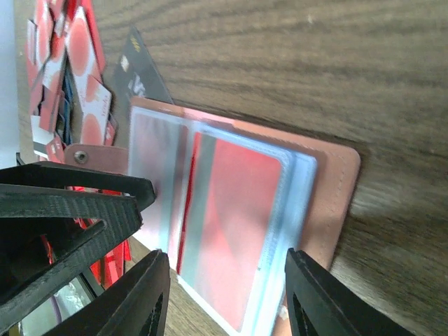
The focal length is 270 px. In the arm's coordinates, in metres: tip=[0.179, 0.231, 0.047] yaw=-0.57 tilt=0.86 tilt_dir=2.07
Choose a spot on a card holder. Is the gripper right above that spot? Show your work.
Card holder: pixel (253, 185)
Where the gripper would land: (270, 249)
Error right in the picture ≈ -0.009 m
Error up in the picture ≈ 0.025 m
Picture right, in the arm's axes = (cos(yaw), sin(yaw)) = (cos(-0.57), sin(-0.57)) = (0.842, -0.540)
Picture up, in the arm's axes = (-sin(yaw), cos(yaw)) = (0.540, 0.842)
Move = error right · picture right + error up · picture up = -0.009 · (0.842, -0.540) + 0.025 · (0.540, 0.842) = (0.006, 0.026) m
New position = tip + move = (0.179, 0.231) + (0.006, 0.026) = (0.185, 0.257) m
Distance to move = √(0.006² + 0.026²) = 0.027 m
Lined up (within 0.02 m)? 0.027 ≥ 0.02, so no
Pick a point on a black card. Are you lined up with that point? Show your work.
Black card: pixel (137, 77)
Where the gripper would land: (270, 249)
Error right in the picture ≈ -0.124 m
Error up in the picture ≈ 0.093 m
Picture right, in the arm's axes = (cos(yaw), sin(yaw)) = (cos(-0.57), sin(-0.57)) = (0.842, -0.540)
Picture up, in the arm's axes = (-sin(yaw), cos(yaw)) = (0.540, 0.842)
Move = error right · picture right + error up · picture up = -0.124 · (0.842, -0.540) + 0.093 · (0.540, 0.842) = (-0.054, 0.145) m
New position = tip + move = (0.179, 0.231) + (-0.054, 0.145) = (0.125, 0.376) m
Distance to move = √((-0.054)² + 0.145²) = 0.155 m
Lined up (within 0.02 m)? 0.155 ≥ 0.02, so no
